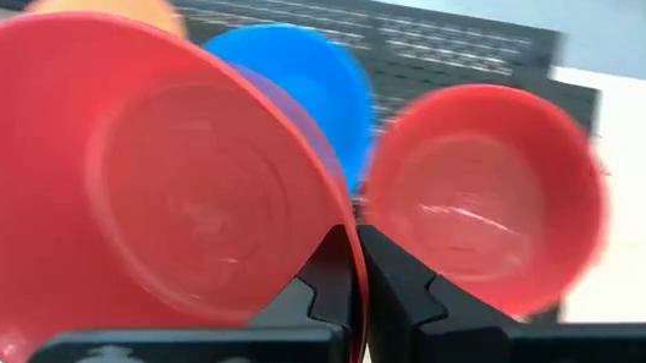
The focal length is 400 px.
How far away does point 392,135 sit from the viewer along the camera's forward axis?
0.208 metres

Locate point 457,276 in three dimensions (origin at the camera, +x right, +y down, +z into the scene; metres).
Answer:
(0.075, 0.053, 0.222)

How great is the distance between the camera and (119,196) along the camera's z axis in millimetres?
144

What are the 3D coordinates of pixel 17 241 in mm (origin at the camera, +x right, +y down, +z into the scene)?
(-100, 20, 129)

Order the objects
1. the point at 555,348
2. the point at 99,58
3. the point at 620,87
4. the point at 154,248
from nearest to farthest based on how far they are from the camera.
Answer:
the point at 555,348
the point at 99,58
the point at 154,248
the point at 620,87

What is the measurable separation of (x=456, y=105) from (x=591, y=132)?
223mm

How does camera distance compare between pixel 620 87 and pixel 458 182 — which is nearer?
pixel 458 182

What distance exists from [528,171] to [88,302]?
0.224 meters

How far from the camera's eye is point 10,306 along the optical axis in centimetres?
12.5

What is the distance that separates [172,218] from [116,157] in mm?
29

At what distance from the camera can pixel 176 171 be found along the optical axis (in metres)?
0.139

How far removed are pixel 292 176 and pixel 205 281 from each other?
54mm

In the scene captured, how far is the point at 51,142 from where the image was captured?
0.427 ft

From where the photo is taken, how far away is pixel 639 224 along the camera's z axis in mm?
353

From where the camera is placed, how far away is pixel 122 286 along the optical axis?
14.5 centimetres

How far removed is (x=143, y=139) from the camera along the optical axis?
0.450 feet

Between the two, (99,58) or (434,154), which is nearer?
(99,58)

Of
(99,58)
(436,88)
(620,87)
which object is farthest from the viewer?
(620,87)

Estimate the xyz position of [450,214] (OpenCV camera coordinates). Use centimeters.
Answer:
(7.4, 1.9, 23.2)

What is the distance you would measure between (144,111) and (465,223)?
0.179 metres

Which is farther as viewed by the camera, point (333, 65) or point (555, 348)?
point (333, 65)

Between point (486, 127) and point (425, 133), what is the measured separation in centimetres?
3.5

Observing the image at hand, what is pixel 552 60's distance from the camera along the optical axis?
0.835 feet
